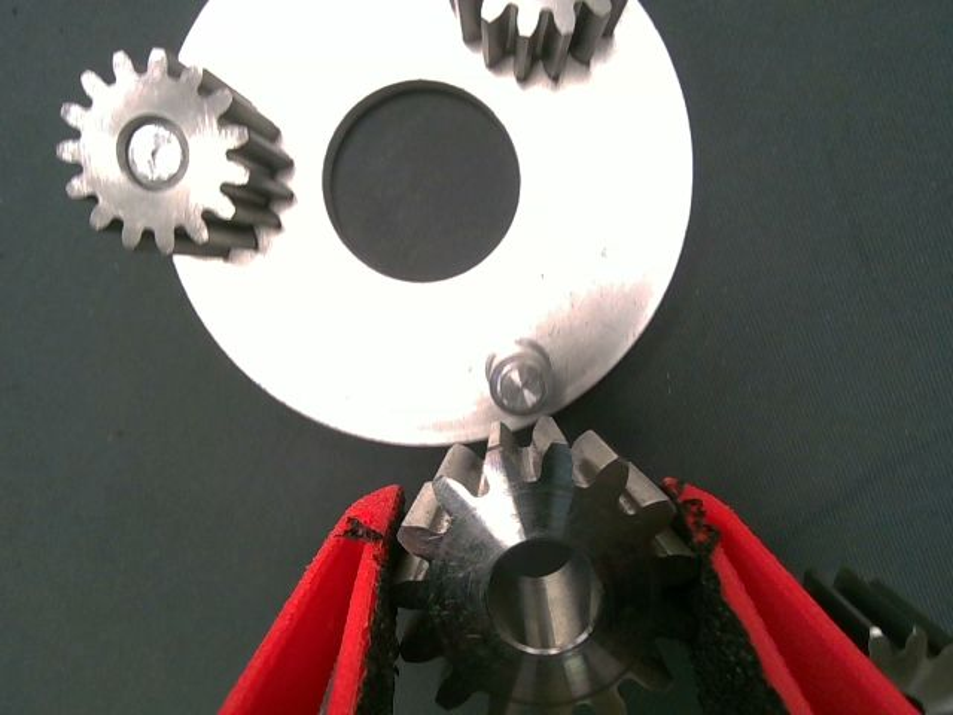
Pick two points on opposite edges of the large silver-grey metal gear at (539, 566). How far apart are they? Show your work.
Actual size ~ 4.1 cm
Opposite edges: (399, 566), (696, 566)
Size in the image = 696 - 399 = 297 px
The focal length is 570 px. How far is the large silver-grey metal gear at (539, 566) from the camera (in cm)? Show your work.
Distance from the camera = focal length * actual size / size in the image = 570 * 4.1 / 297 = 7.9 cm
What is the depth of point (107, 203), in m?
0.12
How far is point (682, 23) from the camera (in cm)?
14.7
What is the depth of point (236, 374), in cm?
16.0
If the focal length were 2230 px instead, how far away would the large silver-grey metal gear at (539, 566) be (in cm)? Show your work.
Distance from the camera = focal length * actual size / size in the image = 2230 * 4.1 / 297 = 30.8 cm
